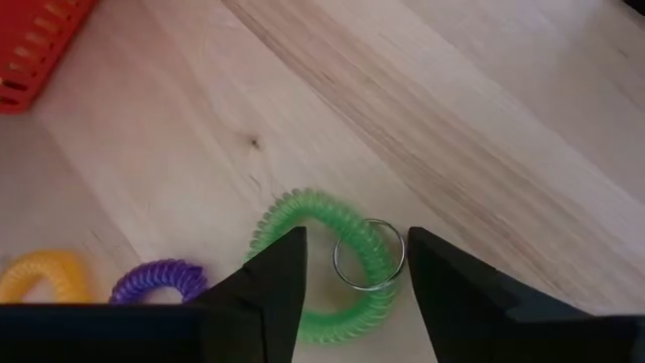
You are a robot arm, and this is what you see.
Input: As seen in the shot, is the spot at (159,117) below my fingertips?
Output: Nope
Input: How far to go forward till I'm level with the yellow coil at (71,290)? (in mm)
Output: Roughly 20 mm
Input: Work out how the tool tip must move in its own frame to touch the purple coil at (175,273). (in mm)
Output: 70 mm to the left, then 23 mm down, then 14 mm forward
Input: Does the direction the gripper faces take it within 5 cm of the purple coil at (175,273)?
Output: Nope
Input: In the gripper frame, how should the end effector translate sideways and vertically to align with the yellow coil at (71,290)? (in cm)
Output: 12 cm to the left, then 4 cm down
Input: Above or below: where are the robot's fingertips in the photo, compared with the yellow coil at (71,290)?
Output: Above
